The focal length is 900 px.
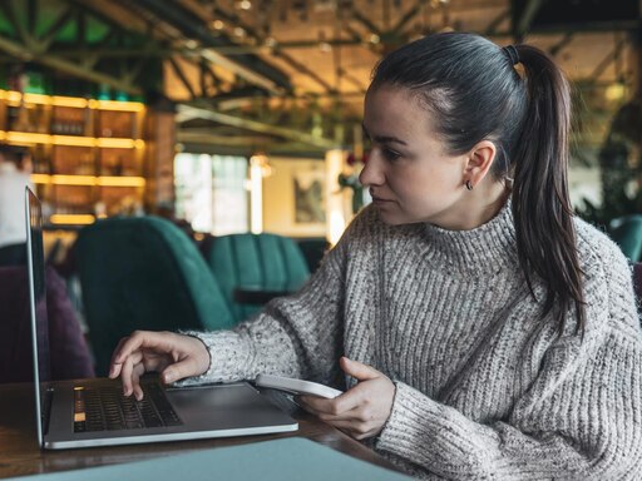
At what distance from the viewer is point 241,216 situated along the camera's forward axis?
20.5 m

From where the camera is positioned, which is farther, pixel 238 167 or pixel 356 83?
pixel 238 167

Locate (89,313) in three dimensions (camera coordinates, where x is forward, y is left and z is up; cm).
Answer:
(242, 62, -20)

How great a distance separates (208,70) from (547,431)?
12.6 metres

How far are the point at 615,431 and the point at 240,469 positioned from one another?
53 centimetres

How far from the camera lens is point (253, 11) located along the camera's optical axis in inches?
396

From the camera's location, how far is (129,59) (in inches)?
477

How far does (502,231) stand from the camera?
4.05 ft

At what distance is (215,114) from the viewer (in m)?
15.0

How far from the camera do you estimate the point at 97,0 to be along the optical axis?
1007 centimetres

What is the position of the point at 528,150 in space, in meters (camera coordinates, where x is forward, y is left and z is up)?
(1.24, -0.28, 0.12)

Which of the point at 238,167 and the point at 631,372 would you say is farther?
the point at 238,167

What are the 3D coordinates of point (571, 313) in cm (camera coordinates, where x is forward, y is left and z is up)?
(112, -31, -9)

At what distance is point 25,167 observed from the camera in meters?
6.79

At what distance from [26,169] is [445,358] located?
6118 millimetres

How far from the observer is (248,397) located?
1110 mm

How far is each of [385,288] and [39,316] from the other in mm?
562

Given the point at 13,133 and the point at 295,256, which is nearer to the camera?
the point at 295,256

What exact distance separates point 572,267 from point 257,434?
47cm

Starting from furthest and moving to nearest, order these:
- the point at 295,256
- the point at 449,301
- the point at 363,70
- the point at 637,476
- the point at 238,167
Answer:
1. the point at 238,167
2. the point at 363,70
3. the point at 295,256
4. the point at 449,301
5. the point at 637,476

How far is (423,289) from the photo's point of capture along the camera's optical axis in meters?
1.32

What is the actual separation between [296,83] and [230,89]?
1.96 m

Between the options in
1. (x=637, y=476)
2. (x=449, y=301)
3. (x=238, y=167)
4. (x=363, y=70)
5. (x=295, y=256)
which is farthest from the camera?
(x=238, y=167)
